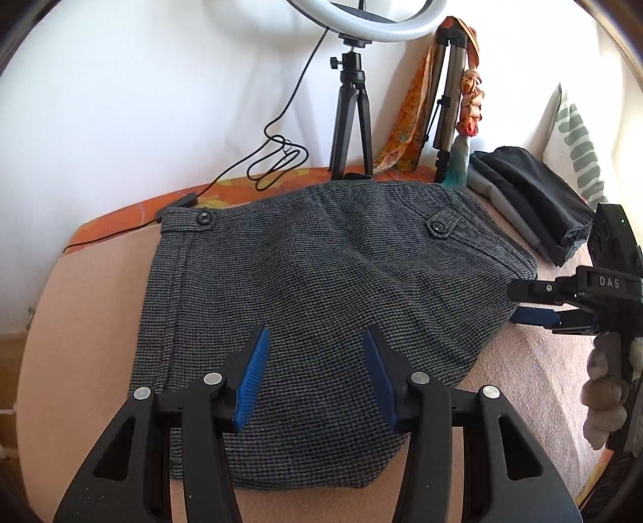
As the crow flies, the surface at (454, 289) to the surface at (484, 338) is 5.2 cm.
From where the picture was taken, the surface at (200, 318) is about 17.9 cm away.
Measured from the camera, the closer of the surface at (454, 289) and the surface at (314, 344) is the surface at (314, 344).
The real-world distance between the surface at (181, 406) and the surface at (367, 152) is approximately 34.7 cm.
